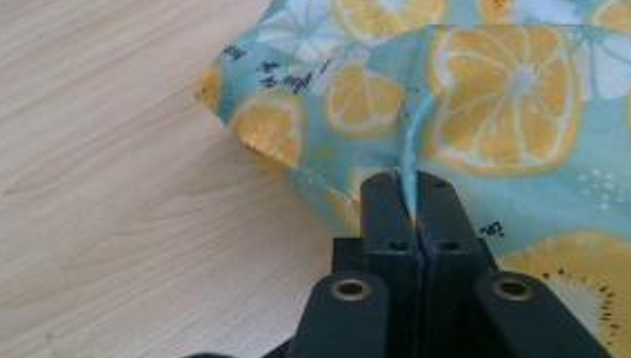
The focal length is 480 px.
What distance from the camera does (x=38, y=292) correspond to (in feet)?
0.748

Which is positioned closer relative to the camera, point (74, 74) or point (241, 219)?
point (241, 219)

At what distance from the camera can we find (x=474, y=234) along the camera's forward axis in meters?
0.083

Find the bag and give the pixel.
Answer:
[594, 107]

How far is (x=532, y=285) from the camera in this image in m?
0.071

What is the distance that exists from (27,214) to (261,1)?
0.591 ft

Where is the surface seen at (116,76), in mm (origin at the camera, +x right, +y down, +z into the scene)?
(-113, -59, 285)

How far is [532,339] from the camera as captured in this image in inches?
2.32

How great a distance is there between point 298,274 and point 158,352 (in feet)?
0.226

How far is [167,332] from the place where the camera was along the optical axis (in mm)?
217

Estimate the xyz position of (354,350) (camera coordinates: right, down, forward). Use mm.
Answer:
(5, 21, 59)

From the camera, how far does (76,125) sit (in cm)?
27.0

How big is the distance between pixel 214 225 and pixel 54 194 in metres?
0.084

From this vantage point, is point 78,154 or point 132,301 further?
point 78,154

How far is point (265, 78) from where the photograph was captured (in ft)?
0.630

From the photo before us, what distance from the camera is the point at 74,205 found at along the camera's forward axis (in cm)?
24.8

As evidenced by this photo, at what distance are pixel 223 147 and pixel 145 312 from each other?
90 mm

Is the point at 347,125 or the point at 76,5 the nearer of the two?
the point at 347,125
